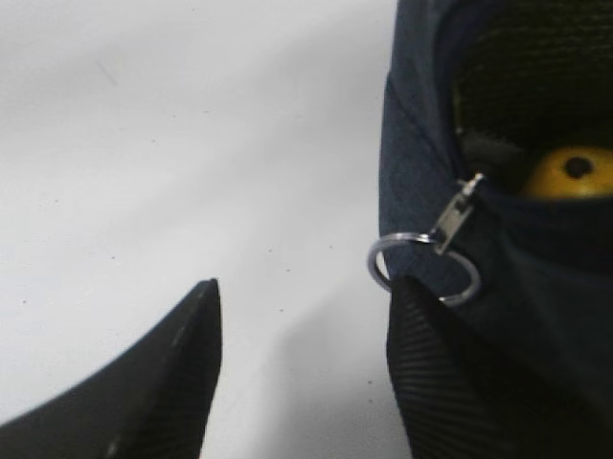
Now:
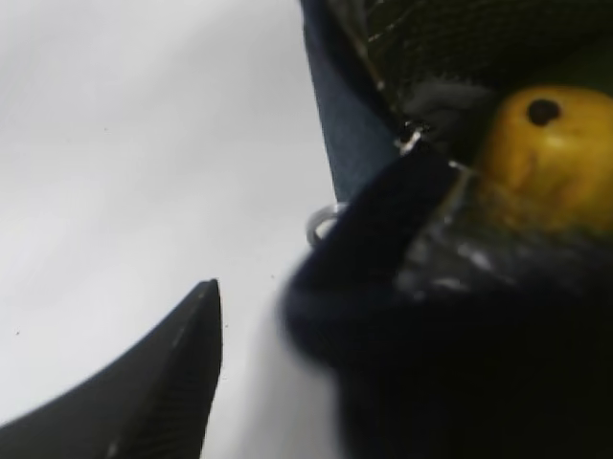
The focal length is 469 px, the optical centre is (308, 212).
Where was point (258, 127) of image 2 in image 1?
[326, 132]
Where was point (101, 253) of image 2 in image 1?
[180, 212]
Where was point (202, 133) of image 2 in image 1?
[278, 130]
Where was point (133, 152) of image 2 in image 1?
[217, 137]
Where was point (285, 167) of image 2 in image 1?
[346, 167]
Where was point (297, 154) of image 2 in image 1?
[357, 158]
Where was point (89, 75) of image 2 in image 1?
[187, 71]
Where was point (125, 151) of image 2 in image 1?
[211, 135]
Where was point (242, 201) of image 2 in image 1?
[305, 188]
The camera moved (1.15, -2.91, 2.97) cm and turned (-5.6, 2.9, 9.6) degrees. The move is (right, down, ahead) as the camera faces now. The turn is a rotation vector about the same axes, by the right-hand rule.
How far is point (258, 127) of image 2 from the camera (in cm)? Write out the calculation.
Same point in image 1: (326, 132)
Lens distortion: small
With the camera's turn undone = (326, 132) rotated by (5.6, -2.9, -9.6) degrees = (285, 84)
Disparity in y = 84 - 127 = -43 px
Pixels from centre = 84 - 212 = -128 px
Depth = (focal length · move down - pixels from centre · move ahead) / disparity = (469 · (-2.91) - (-128) · 2.97) / (-43) = (-1364.79 - (-380.16)) / (-43) = -984.63 / (-43) = 22.9 cm
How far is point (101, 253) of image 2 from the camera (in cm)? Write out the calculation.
Same point in image 1: (180, 212)
Lens distortion: small
With the camera's turn undone = (180, 212) rotated by (5.6, -2.9, -9.6) degrees = (152, 190)
Disparity in y = 190 - 253 = -63 px
Pixels from centre = 190 - 212 = -22 px
Depth = (focal length · move down - pixels from centre · move ahead) / disparity = (469 · (-2.91) - (-22) · 2.97) / (-63) = (-1364.79 - (-65.34)) / (-63) = -1299.45 / (-63) = 20.6 cm
